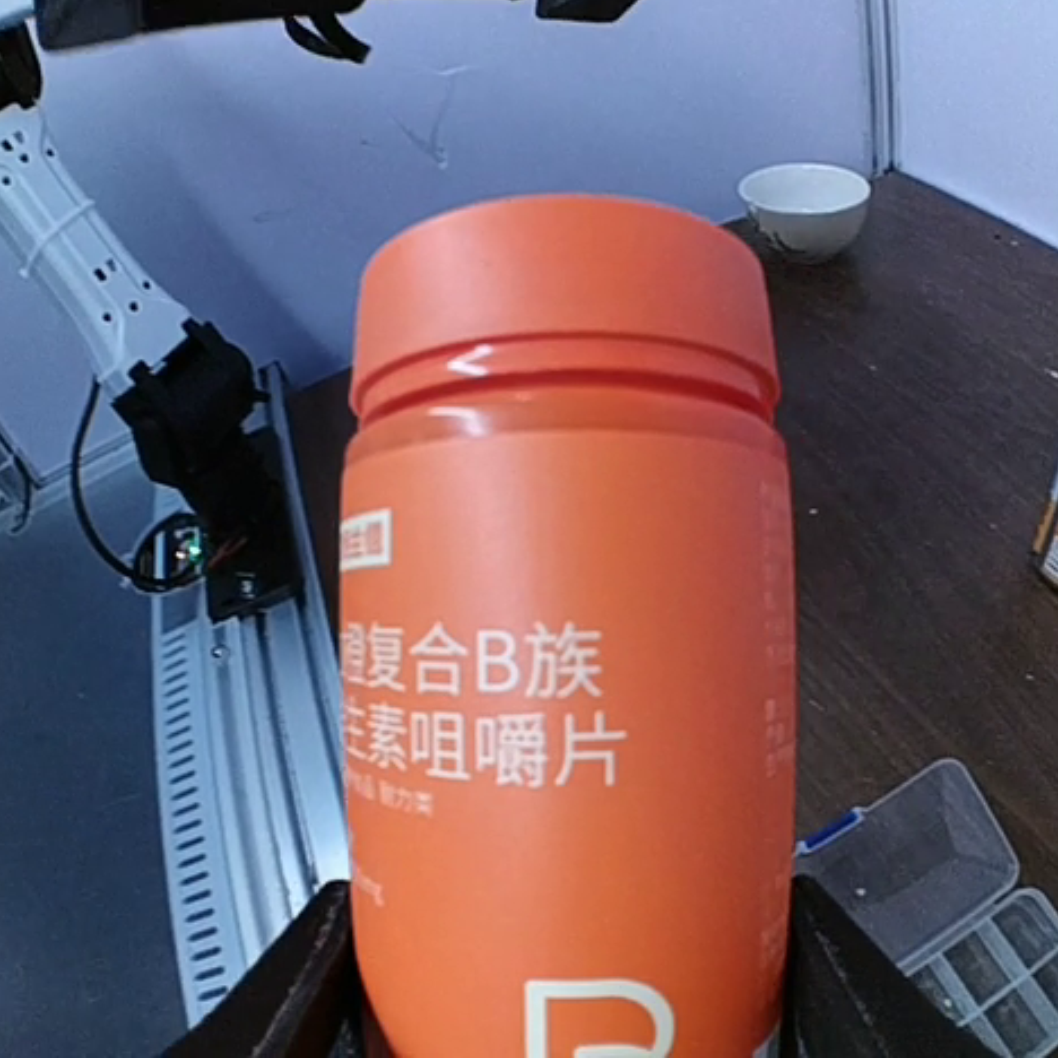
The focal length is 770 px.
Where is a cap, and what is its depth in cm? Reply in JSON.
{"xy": [539, 265], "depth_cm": 6.8}
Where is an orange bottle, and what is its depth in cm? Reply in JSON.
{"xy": [570, 525], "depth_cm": 6.3}
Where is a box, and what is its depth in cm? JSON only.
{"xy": [921, 864], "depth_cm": 28.3}
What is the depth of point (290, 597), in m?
0.47
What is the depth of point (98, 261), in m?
0.39
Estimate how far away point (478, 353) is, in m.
0.07
